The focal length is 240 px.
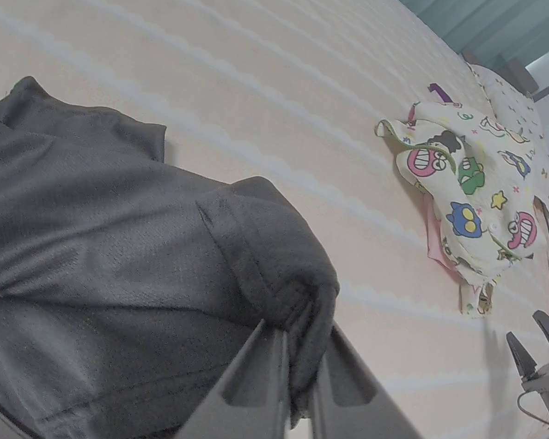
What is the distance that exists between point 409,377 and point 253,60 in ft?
1.21

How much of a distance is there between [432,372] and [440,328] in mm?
51

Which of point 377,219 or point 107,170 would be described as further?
point 377,219

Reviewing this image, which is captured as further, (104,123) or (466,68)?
(466,68)

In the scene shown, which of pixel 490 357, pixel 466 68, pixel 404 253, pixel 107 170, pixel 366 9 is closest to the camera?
pixel 107 170

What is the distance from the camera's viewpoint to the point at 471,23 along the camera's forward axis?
791 millimetres

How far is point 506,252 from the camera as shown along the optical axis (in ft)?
0.67

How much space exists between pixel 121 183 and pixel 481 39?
5.874 feet

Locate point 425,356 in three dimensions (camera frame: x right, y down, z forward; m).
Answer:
(0.157, 0.152, 0.212)

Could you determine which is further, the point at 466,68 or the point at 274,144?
the point at 466,68

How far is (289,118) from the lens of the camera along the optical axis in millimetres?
220

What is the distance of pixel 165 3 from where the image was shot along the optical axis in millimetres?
196

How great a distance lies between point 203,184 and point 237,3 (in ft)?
0.91

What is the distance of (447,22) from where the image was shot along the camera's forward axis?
0.85m

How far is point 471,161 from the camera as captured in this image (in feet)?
0.73

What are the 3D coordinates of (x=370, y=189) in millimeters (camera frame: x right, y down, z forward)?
(101, -30, 239)

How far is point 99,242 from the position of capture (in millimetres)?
114

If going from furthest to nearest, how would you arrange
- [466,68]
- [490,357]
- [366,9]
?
[466,68] → [366,9] → [490,357]

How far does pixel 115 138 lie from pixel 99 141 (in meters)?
0.01

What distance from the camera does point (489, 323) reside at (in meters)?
0.28

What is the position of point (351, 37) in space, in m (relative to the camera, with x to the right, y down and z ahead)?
(0.130, -0.315, 0.331)

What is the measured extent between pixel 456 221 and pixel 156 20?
1.251 ft

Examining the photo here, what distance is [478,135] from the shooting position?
0.684 ft
